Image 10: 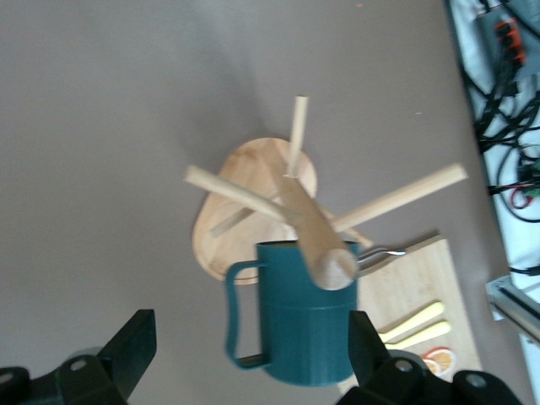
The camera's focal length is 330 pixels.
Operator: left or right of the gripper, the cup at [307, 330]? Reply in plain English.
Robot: With the gripper as reference, the cup at [307, 330] sits to the right.
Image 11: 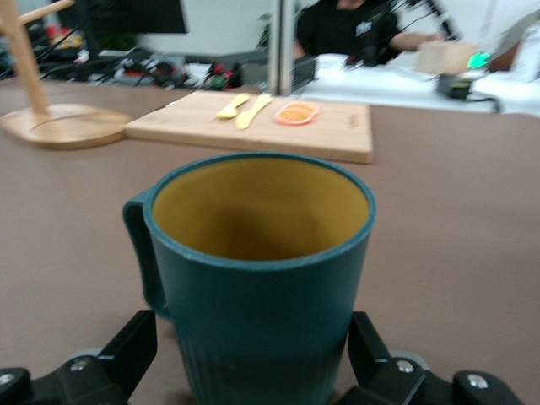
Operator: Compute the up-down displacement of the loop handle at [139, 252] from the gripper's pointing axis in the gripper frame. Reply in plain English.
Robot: Seen from the wrist camera, the loop handle at [139, 252] sits off the gripper axis vertically, at 4.1 centimetres up.
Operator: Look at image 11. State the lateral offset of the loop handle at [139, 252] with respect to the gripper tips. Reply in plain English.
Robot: The left/right gap between the gripper fingers and the loop handle at [139, 252] measures 5.3 centimetres left.
